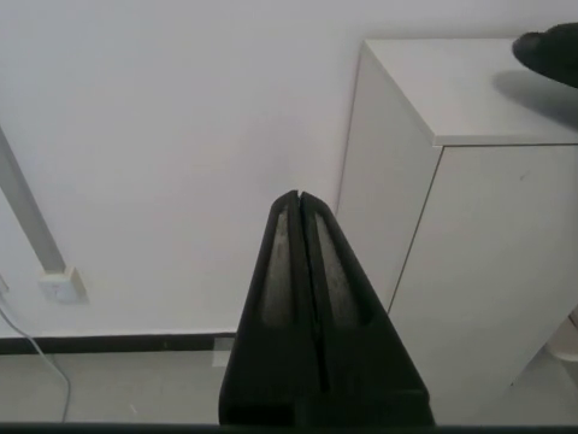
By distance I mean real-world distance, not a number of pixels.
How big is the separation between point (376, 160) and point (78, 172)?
0.46 meters

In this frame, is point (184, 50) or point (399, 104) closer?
point (399, 104)

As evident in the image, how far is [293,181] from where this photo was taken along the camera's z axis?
655 millimetres

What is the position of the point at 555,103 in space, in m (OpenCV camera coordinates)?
(0.237, -0.101, 0.366)

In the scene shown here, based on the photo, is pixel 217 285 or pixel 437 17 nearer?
pixel 437 17

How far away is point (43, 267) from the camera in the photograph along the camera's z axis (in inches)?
28.08

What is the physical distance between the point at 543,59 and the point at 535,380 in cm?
71.6

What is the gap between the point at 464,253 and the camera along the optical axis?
390 millimetres

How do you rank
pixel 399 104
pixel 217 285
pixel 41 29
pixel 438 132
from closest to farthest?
pixel 438 132 < pixel 399 104 < pixel 41 29 < pixel 217 285

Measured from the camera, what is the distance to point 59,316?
0.85 m

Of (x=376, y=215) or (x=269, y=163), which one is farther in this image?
(x=269, y=163)

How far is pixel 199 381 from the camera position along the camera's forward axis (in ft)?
2.96

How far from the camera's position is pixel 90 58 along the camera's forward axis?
0.51 metres

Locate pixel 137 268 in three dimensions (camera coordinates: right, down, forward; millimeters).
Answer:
(-300, 101, 763)

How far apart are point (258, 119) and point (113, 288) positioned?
1.584 feet

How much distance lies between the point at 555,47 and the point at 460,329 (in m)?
0.31

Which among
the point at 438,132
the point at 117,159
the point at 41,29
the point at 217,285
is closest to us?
the point at 438,132

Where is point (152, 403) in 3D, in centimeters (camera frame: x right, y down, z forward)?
(-30.7, 41.7, 86.1)

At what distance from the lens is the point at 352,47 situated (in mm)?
529

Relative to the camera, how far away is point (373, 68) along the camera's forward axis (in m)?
0.47

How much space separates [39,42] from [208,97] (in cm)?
22.3

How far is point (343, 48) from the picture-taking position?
52.9cm

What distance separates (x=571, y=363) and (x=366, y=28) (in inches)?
30.21
